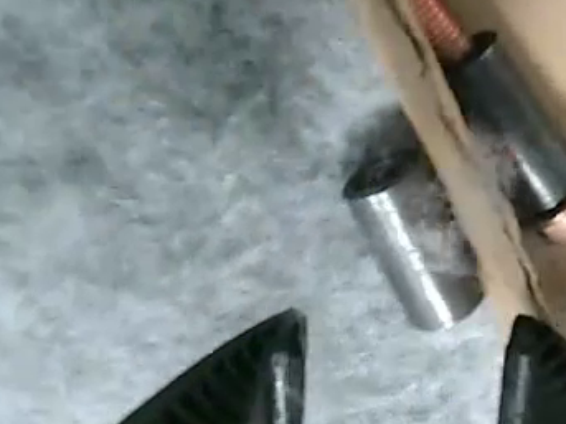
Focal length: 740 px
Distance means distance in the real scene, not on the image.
distance from the spot at pixel (190, 414) to the spot at pixel (259, 395) is roughly 0.01 metres
Measured from the camera, the farther of the spot at pixel (403, 185) and the spot at pixel (547, 360) is the spot at pixel (403, 185).
The vector from the spot at pixel (533, 249) to the spot at pixel (248, 353) has a length of 0.09 metres.
Looking through the camera, the spot at pixel (263, 127) is about 0.16 metres away.
